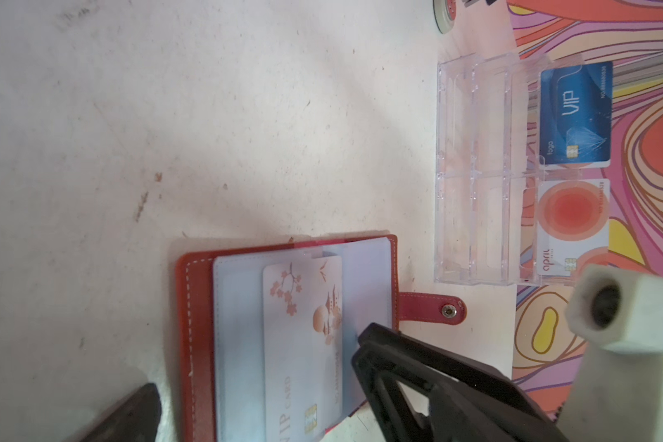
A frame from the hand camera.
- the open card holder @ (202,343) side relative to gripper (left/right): Left.
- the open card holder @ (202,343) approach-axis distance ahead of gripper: 1.3 centimetres.
